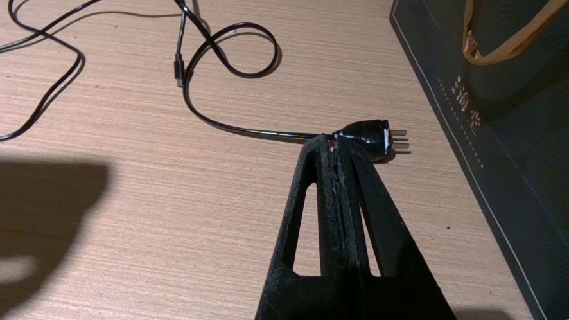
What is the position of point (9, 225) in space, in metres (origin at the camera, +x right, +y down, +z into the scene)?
(-0.198, 0.047, 0.304)

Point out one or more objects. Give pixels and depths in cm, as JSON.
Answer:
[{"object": "black plug", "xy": [372, 137], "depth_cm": 32.8}]

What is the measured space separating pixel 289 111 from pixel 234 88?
0.057 metres

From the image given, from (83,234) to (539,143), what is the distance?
0.309m

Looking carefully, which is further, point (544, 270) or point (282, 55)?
point (282, 55)

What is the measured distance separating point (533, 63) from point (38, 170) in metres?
0.357

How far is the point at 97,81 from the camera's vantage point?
1.257 feet

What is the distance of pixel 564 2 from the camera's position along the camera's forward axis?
17.5 centimetres

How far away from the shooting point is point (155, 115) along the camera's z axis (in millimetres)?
361

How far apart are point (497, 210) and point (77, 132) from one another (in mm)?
337

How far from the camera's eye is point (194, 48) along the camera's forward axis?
1.338ft

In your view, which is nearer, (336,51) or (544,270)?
(544,270)

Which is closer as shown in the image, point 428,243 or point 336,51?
point 428,243

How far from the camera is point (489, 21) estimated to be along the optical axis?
0.263 metres

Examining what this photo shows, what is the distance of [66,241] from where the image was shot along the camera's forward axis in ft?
0.976

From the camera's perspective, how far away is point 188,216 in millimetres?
310

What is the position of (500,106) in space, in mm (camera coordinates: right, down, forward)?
(146, -36, 275)

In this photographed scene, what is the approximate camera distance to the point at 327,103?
37.2 centimetres
